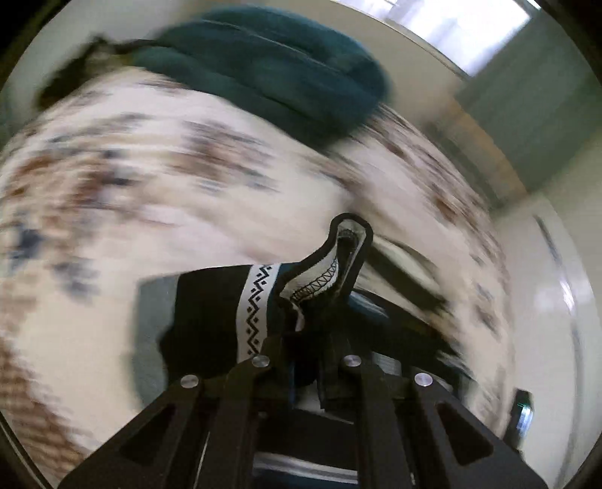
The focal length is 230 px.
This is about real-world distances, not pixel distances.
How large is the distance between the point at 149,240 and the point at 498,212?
5.661 feet

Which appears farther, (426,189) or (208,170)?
(426,189)

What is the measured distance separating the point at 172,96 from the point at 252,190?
36.9cm

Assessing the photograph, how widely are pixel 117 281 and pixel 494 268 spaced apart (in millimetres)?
1162

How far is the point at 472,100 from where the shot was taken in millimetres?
821

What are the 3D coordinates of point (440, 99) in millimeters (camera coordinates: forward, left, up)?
(930, -790, 899)

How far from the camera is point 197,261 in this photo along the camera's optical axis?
28.5cm

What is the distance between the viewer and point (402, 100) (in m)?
1.055

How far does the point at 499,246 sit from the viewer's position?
925 millimetres

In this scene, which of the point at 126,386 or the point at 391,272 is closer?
the point at 126,386

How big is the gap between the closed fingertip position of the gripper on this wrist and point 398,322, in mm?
314

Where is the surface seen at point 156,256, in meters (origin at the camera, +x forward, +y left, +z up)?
(0.259, 0.193, -0.003)

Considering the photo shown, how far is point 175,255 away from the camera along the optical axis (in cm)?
27.3

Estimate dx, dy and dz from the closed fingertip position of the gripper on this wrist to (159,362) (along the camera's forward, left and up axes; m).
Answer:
(0.073, 0.163, -0.088)

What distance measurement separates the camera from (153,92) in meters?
0.382

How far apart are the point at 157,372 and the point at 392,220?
40.9cm

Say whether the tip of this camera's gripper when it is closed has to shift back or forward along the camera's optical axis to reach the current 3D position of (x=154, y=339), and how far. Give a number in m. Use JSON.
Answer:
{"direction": "forward", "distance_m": 0.084}

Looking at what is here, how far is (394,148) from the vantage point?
71.3 cm

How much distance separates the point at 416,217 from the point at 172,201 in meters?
0.452

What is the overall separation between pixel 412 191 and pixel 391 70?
96.9cm

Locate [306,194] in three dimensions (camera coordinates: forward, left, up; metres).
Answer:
(0.433, -0.005, 0.115)

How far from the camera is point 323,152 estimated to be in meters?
0.523

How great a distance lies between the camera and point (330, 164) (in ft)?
1.687

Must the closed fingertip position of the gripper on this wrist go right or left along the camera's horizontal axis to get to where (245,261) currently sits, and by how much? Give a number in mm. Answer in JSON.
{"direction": "left", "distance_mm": 81}

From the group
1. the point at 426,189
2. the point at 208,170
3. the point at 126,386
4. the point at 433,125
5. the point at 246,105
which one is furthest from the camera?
the point at 433,125

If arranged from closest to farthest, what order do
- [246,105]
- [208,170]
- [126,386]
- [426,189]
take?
[126,386], [208,170], [246,105], [426,189]
